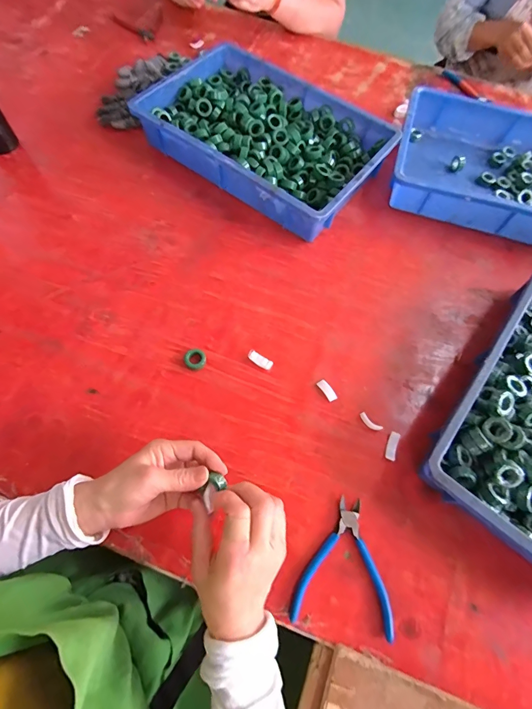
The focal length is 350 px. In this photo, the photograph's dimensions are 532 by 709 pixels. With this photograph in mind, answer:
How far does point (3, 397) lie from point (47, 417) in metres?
0.071

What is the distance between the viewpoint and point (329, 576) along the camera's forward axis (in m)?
0.428

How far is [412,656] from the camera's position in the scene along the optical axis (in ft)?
1.315

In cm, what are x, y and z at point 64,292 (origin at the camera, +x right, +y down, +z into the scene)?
(-32.0, -9.9, 55.9)

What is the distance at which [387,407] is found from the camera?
0.519 m

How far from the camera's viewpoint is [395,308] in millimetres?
584

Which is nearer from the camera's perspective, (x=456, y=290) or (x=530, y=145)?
(x=456, y=290)

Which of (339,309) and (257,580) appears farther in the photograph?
(339,309)

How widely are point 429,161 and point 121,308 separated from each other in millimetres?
687

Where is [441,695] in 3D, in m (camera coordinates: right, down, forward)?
(0.188, 0.365, 0.377)

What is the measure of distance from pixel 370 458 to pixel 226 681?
11.43 inches

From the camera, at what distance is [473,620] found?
1.366 ft

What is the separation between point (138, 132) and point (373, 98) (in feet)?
1.763

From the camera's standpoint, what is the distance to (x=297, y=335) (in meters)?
0.561

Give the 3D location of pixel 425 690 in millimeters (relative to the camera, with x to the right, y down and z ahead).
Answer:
(170, 359, 376)

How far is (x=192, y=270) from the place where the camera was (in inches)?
23.51

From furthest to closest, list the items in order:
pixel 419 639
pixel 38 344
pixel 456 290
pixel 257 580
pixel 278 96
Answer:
pixel 278 96, pixel 456 290, pixel 38 344, pixel 419 639, pixel 257 580

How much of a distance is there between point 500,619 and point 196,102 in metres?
0.941

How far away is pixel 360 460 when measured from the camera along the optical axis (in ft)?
1.580

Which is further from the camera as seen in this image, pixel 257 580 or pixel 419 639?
pixel 419 639

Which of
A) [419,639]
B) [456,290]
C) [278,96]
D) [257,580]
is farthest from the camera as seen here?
[278,96]

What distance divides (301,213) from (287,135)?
196 mm

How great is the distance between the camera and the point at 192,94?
0.688 metres
